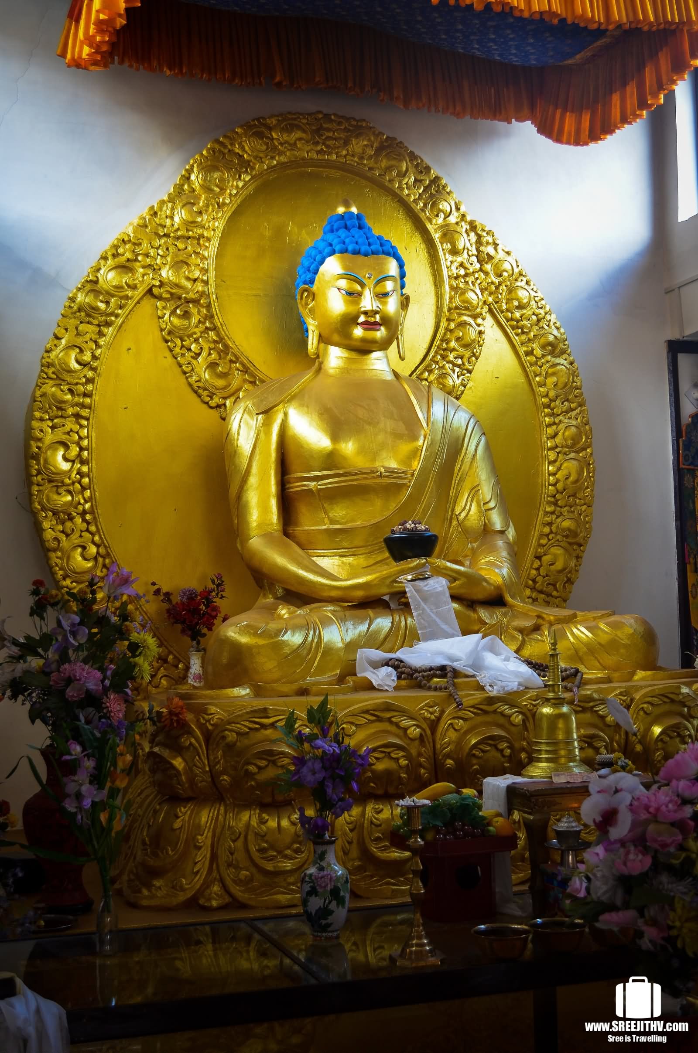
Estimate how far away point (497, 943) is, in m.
2.74
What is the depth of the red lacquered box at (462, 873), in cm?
326.6
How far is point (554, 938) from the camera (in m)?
2.81
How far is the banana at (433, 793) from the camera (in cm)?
348.0
